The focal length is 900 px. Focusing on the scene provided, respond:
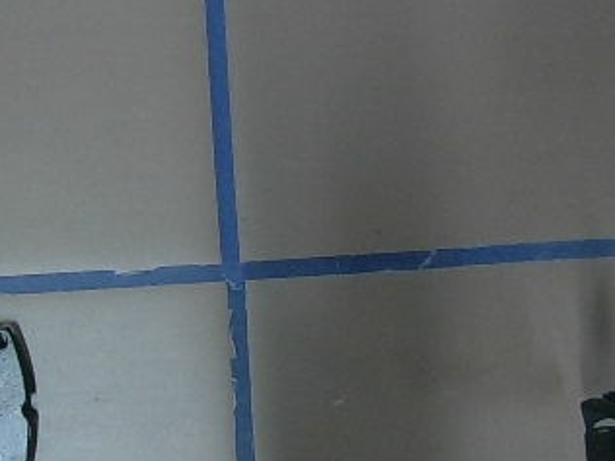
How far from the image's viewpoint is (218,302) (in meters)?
0.48

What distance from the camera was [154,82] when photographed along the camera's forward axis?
0.47 m

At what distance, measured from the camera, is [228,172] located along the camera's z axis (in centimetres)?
47.8

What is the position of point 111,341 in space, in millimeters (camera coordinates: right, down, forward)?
(-105, 59, 473)

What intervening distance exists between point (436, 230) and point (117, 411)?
0.20 meters

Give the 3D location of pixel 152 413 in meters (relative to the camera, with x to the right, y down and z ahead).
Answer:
(-0.083, 0.099, 0.475)

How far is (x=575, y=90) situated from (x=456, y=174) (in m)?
0.07

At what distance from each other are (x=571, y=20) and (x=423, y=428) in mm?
228

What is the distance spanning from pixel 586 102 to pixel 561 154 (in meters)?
0.03

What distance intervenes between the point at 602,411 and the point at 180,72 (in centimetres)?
26.9

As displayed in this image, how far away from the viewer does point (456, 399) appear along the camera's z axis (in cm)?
49.0

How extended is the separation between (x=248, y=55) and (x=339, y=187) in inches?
3.30

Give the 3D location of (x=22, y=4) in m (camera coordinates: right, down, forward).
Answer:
(-0.148, -0.117, 0.467)

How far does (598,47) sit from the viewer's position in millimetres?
495

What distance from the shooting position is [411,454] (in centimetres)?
48.8

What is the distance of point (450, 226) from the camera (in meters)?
0.49

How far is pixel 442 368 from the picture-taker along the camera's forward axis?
1.606ft

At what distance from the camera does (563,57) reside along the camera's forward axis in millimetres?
494
